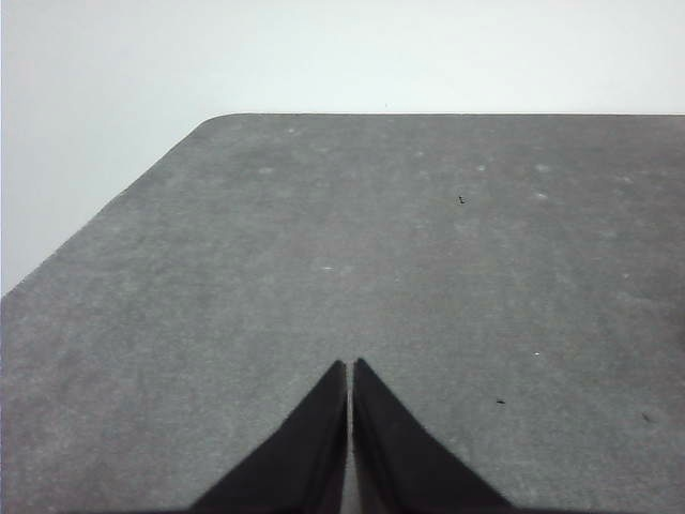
the surface at (x=523, y=32) vs the surface at (x=90, y=300) nearer camera = surface at (x=90, y=300)
the surface at (x=412, y=97) vs the surface at (x=30, y=298) nearer camera = surface at (x=30, y=298)
the surface at (x=360, y=142) vs the surface at (x=141, y=239) nearer camera = surface at (x=141, y=239)
depth at the surface at (x=553, y=64) (m) = 0.637
the surface at (x=360, y=142) ↔ the surface at (x=141, y=239) distance (m) = 0.295
Distance (the surface at (x=90, y=300), the surface at (x=412, y=97)) (m) = 0.491
